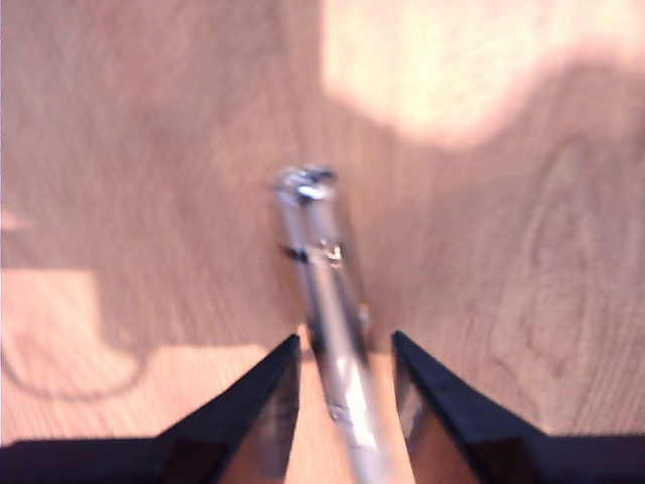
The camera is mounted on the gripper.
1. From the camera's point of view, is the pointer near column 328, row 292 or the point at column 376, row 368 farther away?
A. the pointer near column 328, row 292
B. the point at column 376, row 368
B
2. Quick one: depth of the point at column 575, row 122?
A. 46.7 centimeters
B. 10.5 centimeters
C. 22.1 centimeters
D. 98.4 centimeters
B
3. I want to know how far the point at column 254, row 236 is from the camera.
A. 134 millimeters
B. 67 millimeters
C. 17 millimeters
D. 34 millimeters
A
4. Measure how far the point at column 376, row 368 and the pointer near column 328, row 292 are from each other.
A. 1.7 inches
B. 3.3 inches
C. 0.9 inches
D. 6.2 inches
A
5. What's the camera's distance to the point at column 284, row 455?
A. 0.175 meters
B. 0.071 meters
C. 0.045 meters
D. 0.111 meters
D
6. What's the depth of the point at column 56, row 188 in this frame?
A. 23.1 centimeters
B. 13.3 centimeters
B
